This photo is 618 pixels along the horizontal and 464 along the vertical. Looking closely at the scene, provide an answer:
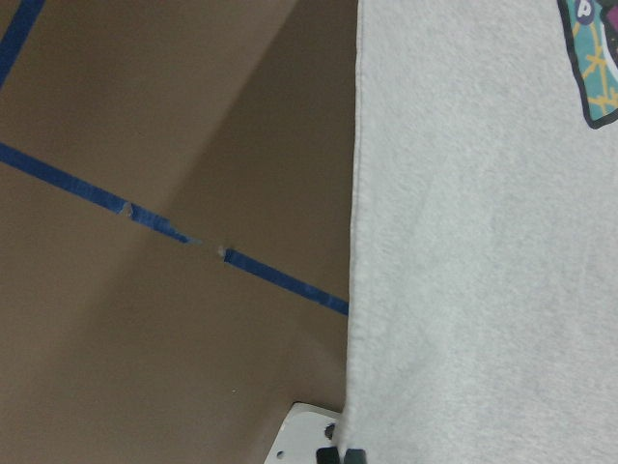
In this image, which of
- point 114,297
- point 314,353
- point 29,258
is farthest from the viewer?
point 314,353

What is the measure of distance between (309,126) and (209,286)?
0.136 metres

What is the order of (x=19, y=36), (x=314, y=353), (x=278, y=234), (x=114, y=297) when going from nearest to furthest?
(x=19, y=36)
(x=114, y=297)
(x=278, y=234)
(x=314, y=353)

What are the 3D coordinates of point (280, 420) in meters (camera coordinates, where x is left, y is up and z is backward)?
(0.023, -0.150, -0.362)

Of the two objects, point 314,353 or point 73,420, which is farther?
point 314,353

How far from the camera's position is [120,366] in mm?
312

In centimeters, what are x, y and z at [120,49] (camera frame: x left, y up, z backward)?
(11.6, 11.4, -27.6)

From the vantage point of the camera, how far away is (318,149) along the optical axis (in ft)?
1.079

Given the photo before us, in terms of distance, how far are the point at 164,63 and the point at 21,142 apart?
0.098m

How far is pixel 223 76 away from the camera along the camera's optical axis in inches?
11.77

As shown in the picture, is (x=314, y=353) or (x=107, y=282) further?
(x=314, y=353)

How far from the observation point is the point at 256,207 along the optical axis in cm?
32.2

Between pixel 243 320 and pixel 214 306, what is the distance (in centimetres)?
2.5

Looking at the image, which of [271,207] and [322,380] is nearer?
[271,207]

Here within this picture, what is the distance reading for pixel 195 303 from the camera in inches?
12.62

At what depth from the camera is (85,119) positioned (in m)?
0.276

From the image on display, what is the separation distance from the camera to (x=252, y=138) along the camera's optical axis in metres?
0.312

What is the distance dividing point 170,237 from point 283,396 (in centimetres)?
15.7

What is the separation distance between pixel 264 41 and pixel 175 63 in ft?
0.202

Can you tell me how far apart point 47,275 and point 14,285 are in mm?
19

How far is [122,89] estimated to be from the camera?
0.280 m

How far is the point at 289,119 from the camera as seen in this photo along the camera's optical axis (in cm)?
31.9

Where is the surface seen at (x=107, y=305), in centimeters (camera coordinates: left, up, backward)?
(13.5, -4.8, -30.1)
